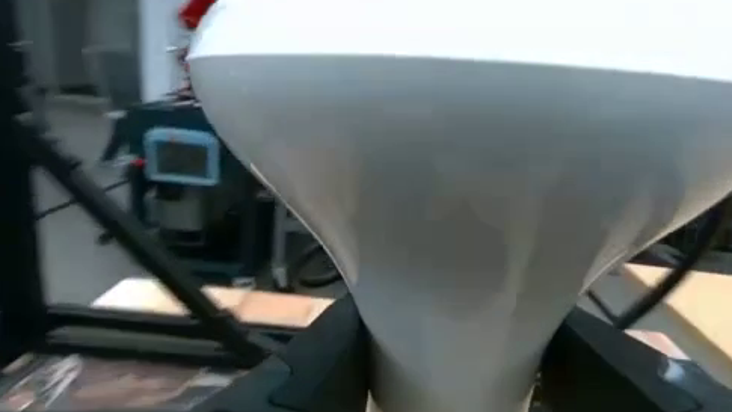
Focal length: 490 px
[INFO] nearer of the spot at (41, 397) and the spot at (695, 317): The spot at (41, 397).
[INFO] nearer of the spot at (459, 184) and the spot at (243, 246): The spot at (459, 184).
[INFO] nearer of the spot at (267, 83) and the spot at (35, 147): The spot at (267, 83).
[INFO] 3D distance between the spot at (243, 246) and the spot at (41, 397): 201.3 centimetres.
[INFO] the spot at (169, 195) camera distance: 241.9 centimetres.
